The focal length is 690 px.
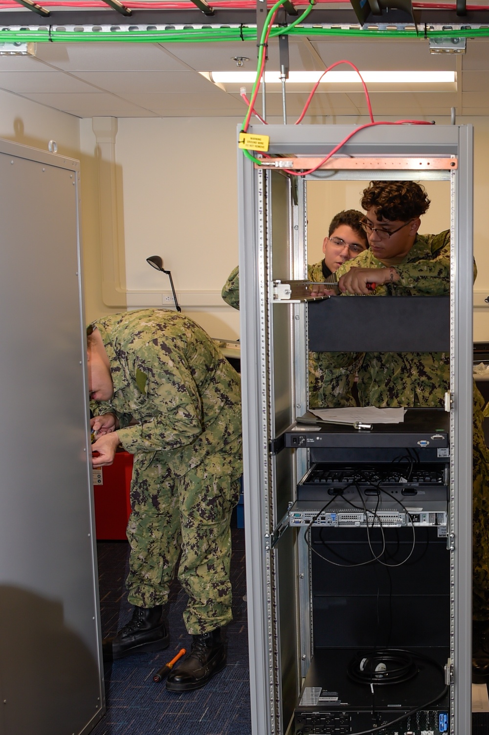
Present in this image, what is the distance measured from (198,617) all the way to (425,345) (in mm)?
1292

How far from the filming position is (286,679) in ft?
6.46

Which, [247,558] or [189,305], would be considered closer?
[247,558]

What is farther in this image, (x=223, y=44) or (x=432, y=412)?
(x=223, y=44)

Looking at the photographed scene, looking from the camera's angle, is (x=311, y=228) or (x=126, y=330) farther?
(x=311, y=228)

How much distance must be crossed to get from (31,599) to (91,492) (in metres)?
0.40

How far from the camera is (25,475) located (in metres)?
1.81

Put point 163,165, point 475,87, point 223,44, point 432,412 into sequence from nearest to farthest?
point 432,412 < point 223,44 < point 475,87 < point 163,165

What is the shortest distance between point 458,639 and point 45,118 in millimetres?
4070

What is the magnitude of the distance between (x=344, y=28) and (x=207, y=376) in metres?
1.30

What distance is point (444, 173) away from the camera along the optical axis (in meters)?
1.75

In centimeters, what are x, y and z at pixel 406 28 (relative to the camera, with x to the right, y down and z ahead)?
(54, -112, 229)

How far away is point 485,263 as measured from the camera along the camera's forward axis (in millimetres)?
4812

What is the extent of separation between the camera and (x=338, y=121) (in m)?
4.89

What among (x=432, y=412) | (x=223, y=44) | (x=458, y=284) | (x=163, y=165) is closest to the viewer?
(x=458, y=284)

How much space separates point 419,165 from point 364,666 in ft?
4.57

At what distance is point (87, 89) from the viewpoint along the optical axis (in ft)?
13.5

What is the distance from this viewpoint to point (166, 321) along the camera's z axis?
7.58ft

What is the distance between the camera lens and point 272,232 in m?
1.73

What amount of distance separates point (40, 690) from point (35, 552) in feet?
1.25

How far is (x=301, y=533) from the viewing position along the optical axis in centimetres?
213

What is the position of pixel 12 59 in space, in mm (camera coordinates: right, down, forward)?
(-1151, -1526, 3439)

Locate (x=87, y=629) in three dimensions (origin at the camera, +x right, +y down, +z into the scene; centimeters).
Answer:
(-49, 81, 215)
